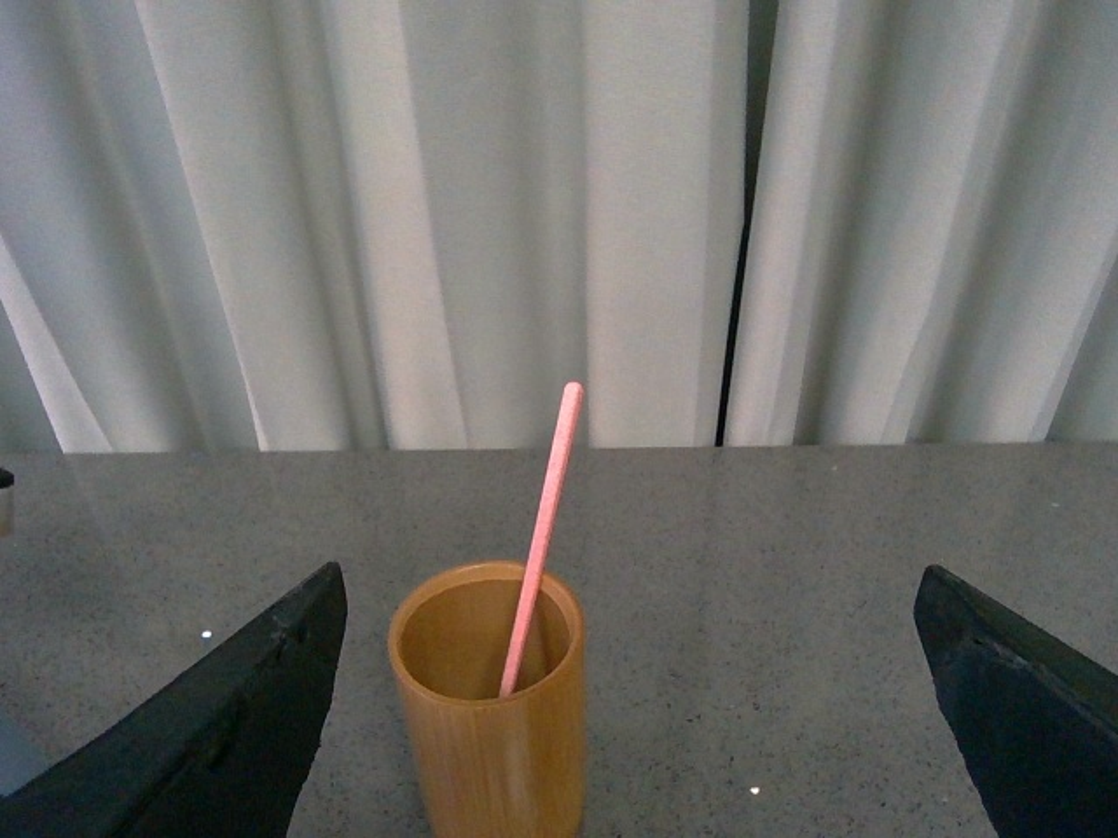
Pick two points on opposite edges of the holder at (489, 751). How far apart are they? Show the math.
True size ≈ 7.6 cm
Edge pixels: (402, 699), (584, 699)
Size in pixels = 584 - 402 = 182 px
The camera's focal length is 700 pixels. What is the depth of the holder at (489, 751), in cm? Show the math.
Distance = focal length * true size / size in pixels = 700 * 7.6 / 182 = 29.2 cm
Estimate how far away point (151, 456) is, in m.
0.671
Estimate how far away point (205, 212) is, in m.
0.541
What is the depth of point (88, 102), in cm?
54.7
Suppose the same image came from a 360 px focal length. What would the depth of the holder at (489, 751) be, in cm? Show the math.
Distance = focal length * true size / size in pixels = 360 * 7.6 / 182 = 15.0 cm
